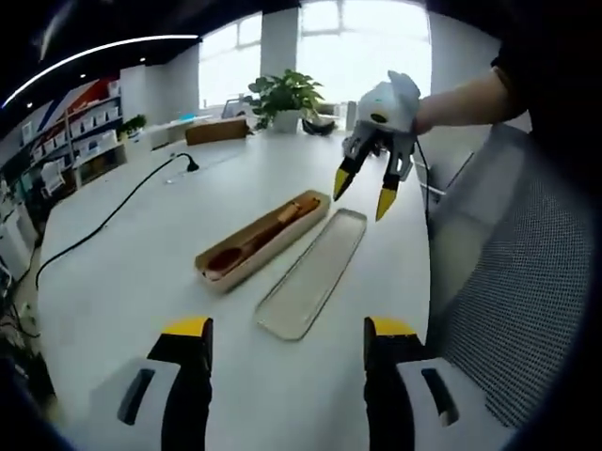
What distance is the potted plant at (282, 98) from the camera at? 86.1 centimeters
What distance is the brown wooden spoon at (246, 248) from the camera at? 24.5 centimeters
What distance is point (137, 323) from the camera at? 15.1 centimeters
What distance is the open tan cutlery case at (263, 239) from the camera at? 26.3 centimeters
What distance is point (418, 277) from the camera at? 22.2 centimeters
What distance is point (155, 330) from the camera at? 15.0 centimeters
